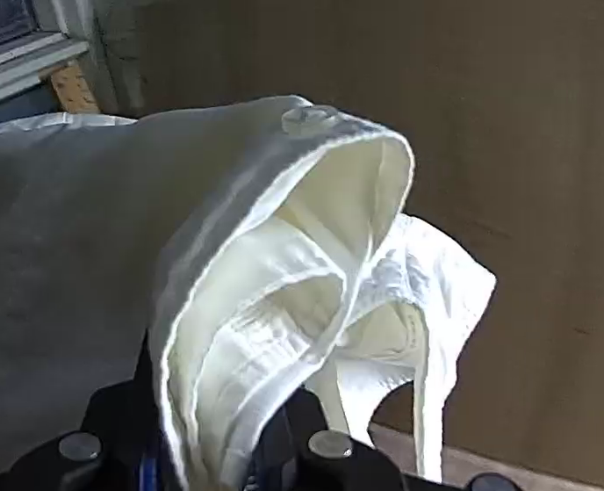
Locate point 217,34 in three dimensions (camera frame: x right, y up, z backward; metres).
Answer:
(-0.074, 0.193, -0.467)

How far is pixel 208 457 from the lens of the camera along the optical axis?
89mm

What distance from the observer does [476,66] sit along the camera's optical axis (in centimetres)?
35.5

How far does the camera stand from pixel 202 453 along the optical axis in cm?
8.9

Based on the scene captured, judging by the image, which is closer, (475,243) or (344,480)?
(344,480)

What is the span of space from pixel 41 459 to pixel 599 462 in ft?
1.603

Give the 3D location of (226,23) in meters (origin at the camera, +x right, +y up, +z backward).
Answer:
(-0.063, 0.199, -0.454)

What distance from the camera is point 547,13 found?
0.309m

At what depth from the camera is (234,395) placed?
0.306 ft

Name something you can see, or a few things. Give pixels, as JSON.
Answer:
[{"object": "small white button", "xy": [305, 119]}]

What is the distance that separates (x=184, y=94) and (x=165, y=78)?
1.26 inches

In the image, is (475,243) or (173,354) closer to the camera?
(173,354)

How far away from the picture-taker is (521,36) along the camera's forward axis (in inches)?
12.86

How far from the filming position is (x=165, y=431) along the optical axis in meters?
0.084

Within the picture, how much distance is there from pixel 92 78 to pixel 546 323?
563mm

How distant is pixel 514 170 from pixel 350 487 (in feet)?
1.132

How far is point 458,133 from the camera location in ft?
1.264

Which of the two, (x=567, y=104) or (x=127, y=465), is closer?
(x=127, y=465)
